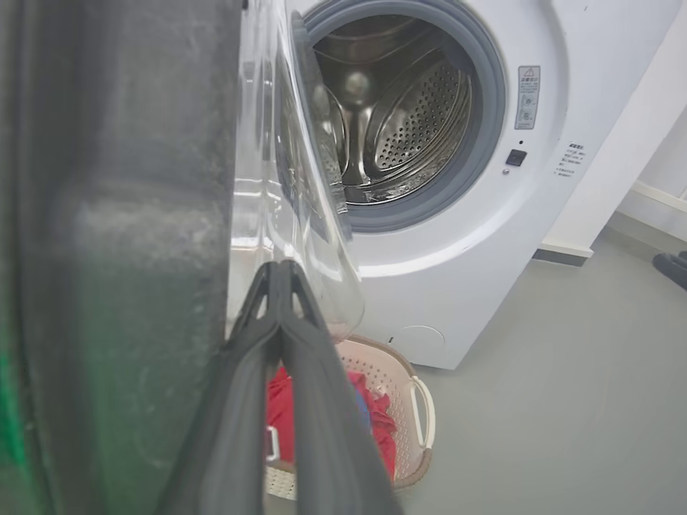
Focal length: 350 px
- the spot at [676, 68] camera range: 1.001 m.
- camera range to the spot at [364, 129]: 0.860 m.
- the spot at [520, 235] z-depth: 0.583 m.
- depth to the spot at [630, 214]: 1.739 m.
- camera depth of the spot at [557, 192]: 0.540 m.
